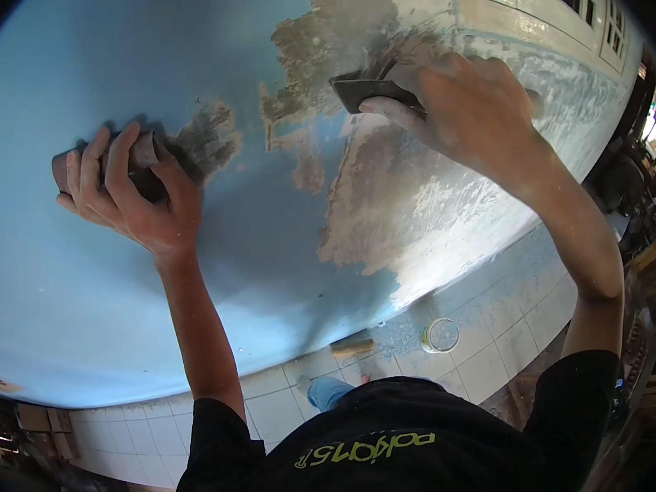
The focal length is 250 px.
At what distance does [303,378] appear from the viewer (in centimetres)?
124.4

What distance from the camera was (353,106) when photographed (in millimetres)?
205

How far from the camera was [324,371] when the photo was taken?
1252mm

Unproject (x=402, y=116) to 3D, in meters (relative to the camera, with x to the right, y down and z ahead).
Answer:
(0.059, -0.102, 0.173)

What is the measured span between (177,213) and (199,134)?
6.6 centimetres

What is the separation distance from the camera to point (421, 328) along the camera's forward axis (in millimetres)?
1300

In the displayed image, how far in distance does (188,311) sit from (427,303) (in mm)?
1398

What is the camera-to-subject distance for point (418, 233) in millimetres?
531

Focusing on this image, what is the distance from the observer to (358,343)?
4.271 ft

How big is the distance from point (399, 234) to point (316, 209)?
238 millimetres

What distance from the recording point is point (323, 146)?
0.777ft

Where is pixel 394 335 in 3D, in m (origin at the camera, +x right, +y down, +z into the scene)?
(0.374, 0.497, 1.319)

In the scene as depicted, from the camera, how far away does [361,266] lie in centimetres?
54.7

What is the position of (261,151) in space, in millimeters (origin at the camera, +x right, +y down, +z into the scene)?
(-59, -85, 211)

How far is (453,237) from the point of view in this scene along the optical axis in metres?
0.666

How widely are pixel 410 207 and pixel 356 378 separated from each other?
3.752ft

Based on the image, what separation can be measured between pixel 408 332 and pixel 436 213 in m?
1.015

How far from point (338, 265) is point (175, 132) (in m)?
0.383
